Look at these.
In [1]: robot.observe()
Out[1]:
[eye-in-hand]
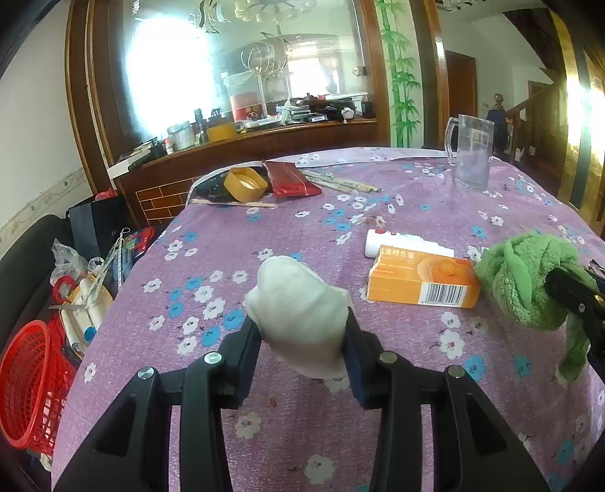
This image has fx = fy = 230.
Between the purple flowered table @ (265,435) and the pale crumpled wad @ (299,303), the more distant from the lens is the purple flowered table.
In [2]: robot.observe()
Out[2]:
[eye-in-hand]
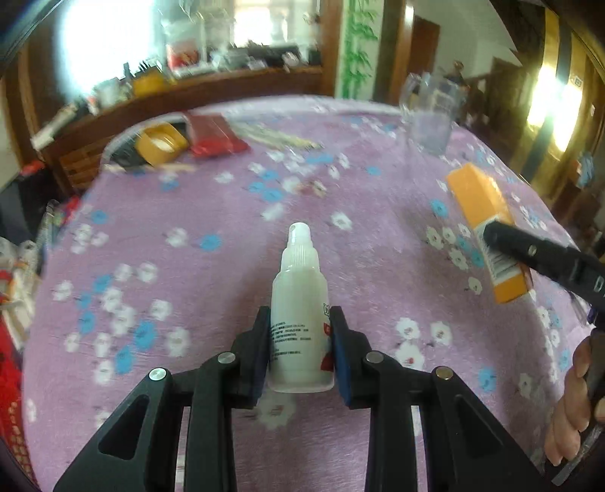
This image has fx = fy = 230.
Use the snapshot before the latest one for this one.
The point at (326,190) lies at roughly 41 cm from the camera.
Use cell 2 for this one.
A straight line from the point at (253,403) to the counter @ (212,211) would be 20 cm long.
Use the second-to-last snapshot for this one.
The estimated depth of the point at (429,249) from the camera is 21 cm.
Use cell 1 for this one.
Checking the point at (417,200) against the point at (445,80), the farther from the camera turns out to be the point at (445,80).
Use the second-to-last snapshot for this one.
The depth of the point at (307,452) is 10 cm.
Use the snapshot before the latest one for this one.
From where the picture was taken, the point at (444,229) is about 27 cm away.
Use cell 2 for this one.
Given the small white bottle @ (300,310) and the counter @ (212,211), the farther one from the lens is the counter.
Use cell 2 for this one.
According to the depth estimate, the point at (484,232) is 12 cm from the camera.
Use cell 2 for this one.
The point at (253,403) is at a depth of 7 cm.
